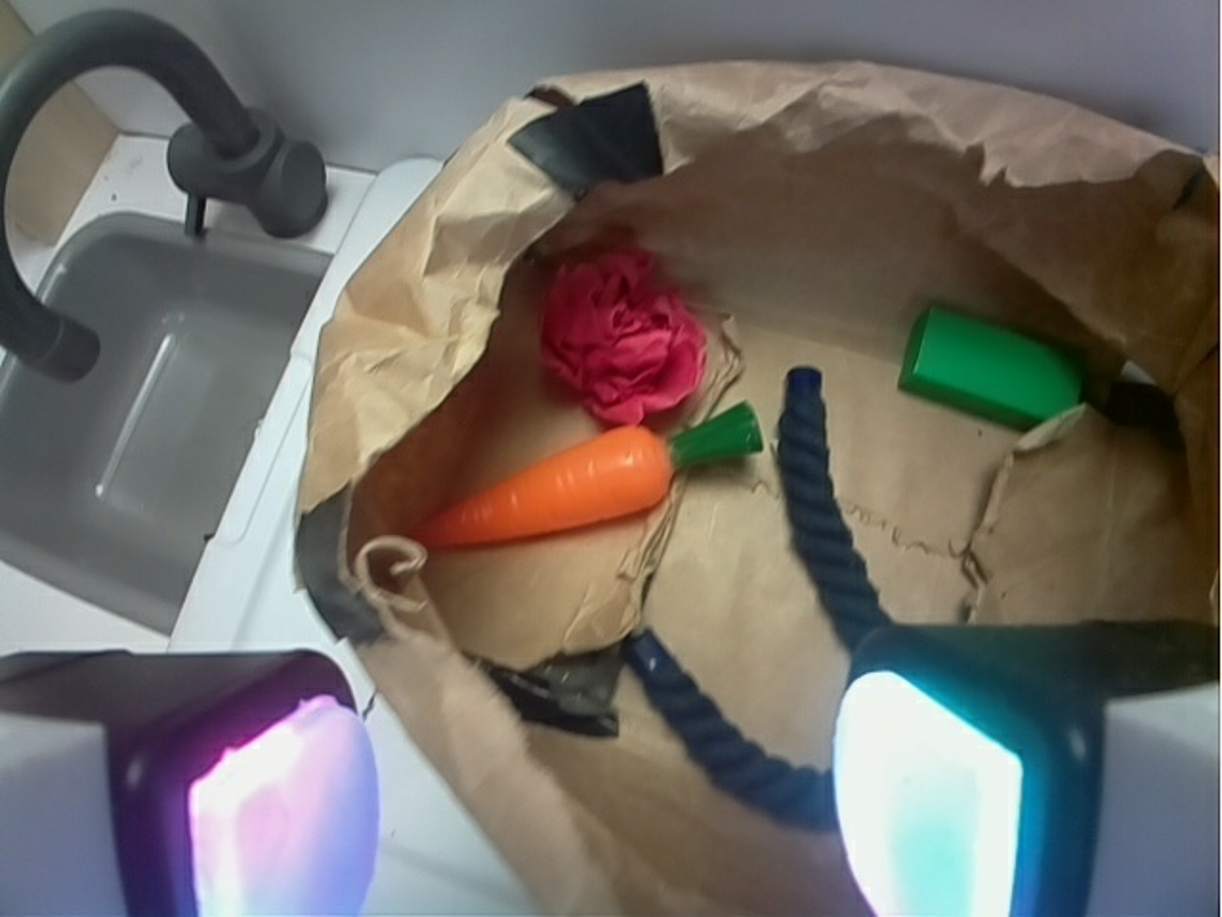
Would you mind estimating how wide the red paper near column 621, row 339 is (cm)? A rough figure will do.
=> 5 cm or so.
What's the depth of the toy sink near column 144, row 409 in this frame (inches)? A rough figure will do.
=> I'd estimate 13 in.
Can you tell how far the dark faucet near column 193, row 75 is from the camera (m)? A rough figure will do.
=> The depth is 0.23 m.
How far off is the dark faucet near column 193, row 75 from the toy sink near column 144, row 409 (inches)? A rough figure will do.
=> Just about 7 in.
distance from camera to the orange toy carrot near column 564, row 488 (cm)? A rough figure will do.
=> Its depth is about 21 cm.
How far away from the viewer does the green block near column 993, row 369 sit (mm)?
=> Looks like 218 mm.
